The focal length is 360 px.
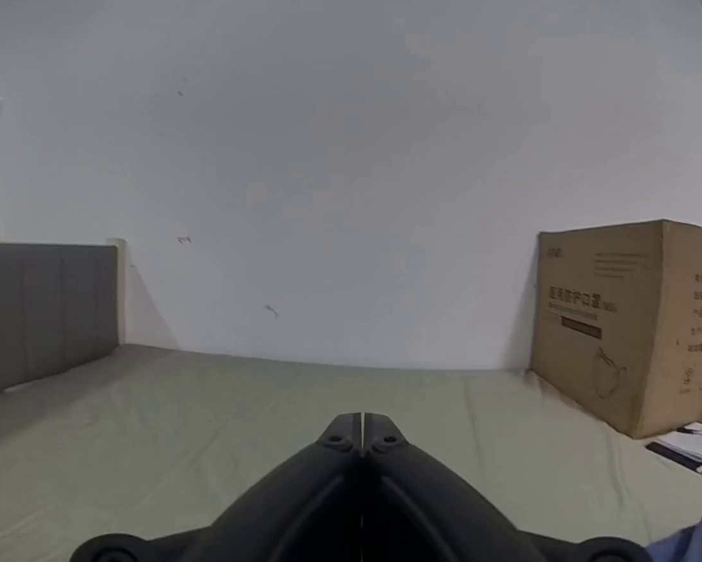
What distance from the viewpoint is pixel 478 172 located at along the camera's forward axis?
1.167m

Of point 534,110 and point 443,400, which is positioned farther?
point 534,110

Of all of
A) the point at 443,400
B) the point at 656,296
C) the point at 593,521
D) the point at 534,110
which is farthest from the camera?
the point at 534,110

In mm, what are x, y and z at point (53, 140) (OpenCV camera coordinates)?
(-1311, -590, 1162)

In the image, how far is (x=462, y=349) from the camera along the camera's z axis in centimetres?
121.1

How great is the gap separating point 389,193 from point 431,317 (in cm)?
44.0

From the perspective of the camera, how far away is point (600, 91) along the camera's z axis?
1119mm

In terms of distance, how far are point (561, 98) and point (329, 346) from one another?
1282mm

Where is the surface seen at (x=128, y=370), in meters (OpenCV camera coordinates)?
(-0.654, 0.271, 0.926)

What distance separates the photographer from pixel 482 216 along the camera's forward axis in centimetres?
117.9

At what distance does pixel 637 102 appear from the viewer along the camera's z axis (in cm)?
111.3

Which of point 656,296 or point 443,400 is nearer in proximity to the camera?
point 656,296

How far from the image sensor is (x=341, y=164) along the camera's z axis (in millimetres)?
1173

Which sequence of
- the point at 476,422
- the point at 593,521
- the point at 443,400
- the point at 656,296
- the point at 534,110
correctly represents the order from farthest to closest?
1. the point at 534,110
2. the point at 443,400
3. the point at 476,422
4. the point at 656,296
5. the point at 593,521

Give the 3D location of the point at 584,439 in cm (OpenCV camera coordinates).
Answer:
(50.4, 35.7, 64.2)

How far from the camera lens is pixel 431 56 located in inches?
44.67

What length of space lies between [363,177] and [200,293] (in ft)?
2.271

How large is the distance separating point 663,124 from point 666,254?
3.627ft

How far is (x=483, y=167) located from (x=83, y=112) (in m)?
1.629

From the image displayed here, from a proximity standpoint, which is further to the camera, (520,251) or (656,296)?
(520,251)

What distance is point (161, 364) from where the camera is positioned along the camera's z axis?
102.4 centimetres

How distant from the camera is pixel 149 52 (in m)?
1.139

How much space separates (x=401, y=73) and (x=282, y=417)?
1155 mm
